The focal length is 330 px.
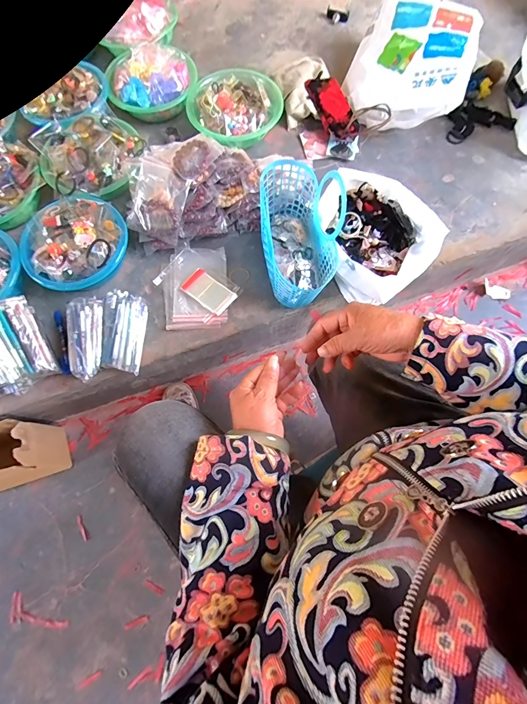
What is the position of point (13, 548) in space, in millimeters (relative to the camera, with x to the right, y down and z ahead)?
(-586, 460, 781)

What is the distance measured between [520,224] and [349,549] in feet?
3.06

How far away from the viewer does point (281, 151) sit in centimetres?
89.5

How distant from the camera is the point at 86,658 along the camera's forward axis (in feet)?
2.38

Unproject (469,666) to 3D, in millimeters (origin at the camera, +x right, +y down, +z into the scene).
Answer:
(73, 112, 118)

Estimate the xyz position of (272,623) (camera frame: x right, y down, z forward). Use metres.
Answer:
(0.006, 0.180, 0.221)

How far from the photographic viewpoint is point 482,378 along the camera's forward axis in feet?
1.08

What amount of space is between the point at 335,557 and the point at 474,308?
961 millimetres

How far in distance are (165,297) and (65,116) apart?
0.54 meters

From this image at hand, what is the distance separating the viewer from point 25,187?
0.79 meters

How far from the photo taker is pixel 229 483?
0.33 metres

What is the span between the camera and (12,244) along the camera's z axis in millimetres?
732

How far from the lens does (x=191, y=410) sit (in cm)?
42.3

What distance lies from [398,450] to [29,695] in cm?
97.9

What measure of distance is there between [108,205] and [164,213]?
0.419ft

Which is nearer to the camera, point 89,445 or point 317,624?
point 317,624

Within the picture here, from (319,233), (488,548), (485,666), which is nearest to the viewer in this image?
(485,666)

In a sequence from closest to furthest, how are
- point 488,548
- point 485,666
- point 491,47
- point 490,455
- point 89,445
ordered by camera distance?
1. point 485,666
2. point 488,548
3. point 490,455
4. point 89,445
5. point 491,47

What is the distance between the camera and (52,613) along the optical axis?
750 mm

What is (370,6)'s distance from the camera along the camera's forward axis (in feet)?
3.67

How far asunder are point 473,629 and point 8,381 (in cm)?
75.4

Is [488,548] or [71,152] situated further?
[71,152]

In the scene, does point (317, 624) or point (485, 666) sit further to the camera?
point (317, 624)
